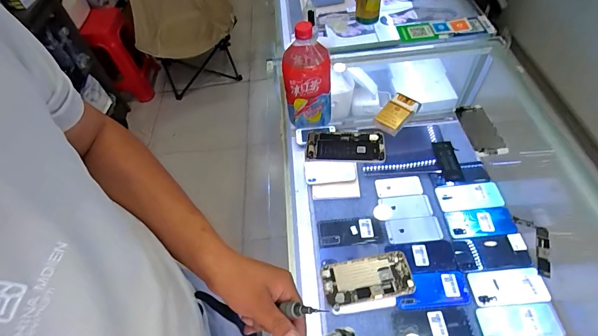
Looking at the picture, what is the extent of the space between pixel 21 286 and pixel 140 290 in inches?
3.58

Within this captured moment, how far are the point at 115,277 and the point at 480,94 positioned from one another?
1.06m

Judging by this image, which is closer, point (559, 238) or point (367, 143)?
point (367, 143)

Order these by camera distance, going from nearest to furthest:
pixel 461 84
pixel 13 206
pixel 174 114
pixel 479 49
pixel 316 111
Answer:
pixel 13 206, pixel 316 111, pixel 479 49, pixel 461 84, pixel 174 114

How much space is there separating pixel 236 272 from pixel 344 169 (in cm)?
72.1

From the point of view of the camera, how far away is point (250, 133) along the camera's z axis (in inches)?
82.37

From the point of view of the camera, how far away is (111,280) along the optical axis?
10.47 inches

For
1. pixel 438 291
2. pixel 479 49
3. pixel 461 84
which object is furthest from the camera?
pixel 461 84

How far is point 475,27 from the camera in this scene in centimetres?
89.1

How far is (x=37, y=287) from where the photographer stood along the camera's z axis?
22.1cm

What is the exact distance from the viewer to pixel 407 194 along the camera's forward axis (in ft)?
2.96

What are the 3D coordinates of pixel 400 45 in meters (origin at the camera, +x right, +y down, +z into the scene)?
(0.264, -0.317, 0.868)

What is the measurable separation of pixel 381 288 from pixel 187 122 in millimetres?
1895

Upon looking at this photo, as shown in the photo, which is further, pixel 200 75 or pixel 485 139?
pixel 200 75

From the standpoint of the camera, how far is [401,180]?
3.042 feet

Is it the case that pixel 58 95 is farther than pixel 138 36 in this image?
No

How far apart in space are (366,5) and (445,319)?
77.7 cm

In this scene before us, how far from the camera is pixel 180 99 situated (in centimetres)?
214.4

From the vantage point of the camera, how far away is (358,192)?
91.2 cm

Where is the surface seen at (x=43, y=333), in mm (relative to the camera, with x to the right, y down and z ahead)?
(-170, 110, 223)

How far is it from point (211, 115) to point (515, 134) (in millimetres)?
1677

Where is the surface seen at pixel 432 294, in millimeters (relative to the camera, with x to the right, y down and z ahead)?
(299, 284, 750)

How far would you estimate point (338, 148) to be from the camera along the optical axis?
0.68 m
